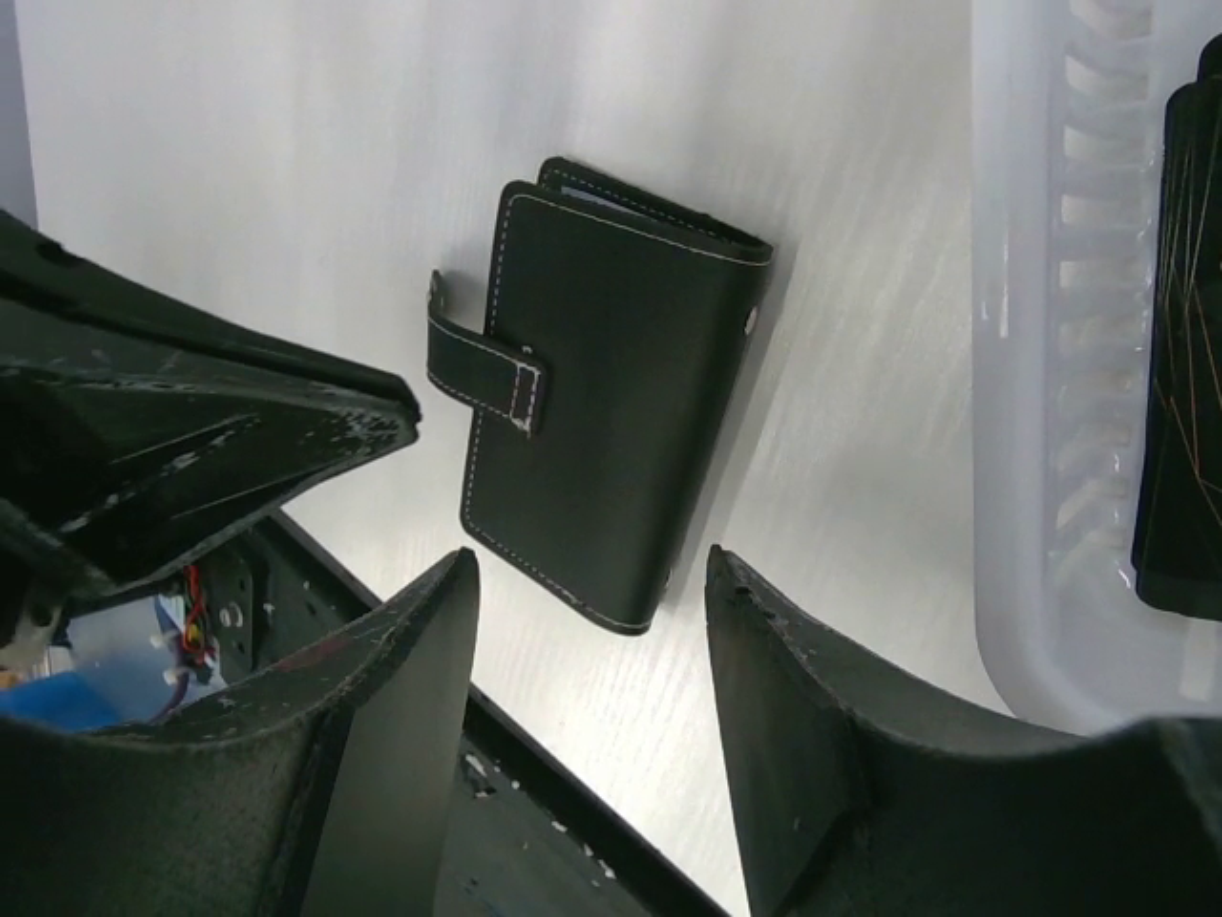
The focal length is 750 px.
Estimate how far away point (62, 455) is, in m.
0.162
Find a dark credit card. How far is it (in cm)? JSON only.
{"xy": [1184, 383], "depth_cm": 11.8}
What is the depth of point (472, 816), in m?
0.293
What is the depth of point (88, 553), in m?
0.167
